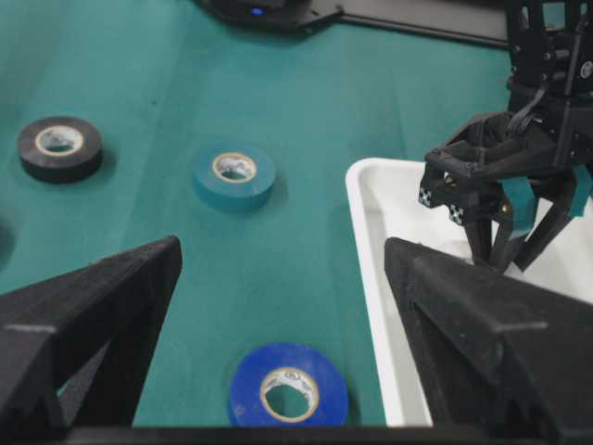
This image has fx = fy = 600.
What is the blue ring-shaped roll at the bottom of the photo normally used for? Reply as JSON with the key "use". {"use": "taping or wrapping things"}
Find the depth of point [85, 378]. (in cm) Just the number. 12
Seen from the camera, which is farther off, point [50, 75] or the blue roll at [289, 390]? point [50, 75]
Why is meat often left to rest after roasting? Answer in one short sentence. Resting helps the meat keep its juices when it is cut.
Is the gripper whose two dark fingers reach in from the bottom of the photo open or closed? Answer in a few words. It is open.
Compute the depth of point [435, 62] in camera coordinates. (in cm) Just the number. 71
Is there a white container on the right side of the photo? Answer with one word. Yes
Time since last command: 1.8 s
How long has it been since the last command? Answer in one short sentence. It has been 1.8 s since the last command.
